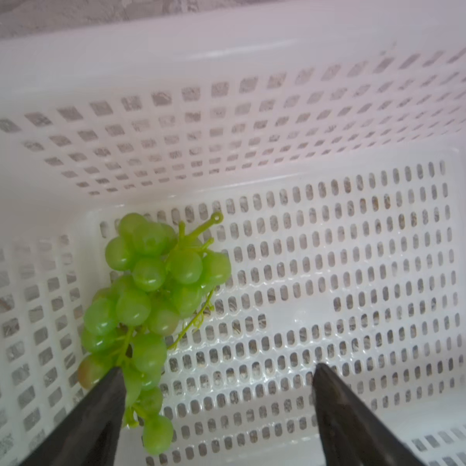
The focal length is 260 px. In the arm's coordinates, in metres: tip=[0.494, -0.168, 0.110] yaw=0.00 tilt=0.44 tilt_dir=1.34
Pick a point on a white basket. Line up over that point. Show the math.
White basket: at (405, 201)
Spot straight below the gripper: (207, 303)
Offset right in the picture ≈ 0.146 m
Offset up in the picture ≈ 0.065 m
Picture right, in the arm's axes = (cos(yaw), sin(yaw)) = (cos(0.00), sin(0.00)) = (1.000, 0.000)
Picture up, in the arm's axes = (-sin(yaw), cos(yaw)) = (0.000, 1.000)
Move = offset right · picture right + offset up · picture up = 0.146 · (1.000, 0.000) + 0.065 · (0.000, 1.000) = (0.146, 0.065) m
New position = tip + move = (0.494, -0.168) + (0.146, 0.065) = (0.640, -0.103) m
Distance to move = √(0.146² + 0.065²) = 0.160 m
Lined up before the move (within 0.02 m)? 0.160 ≥ 0.02, so no
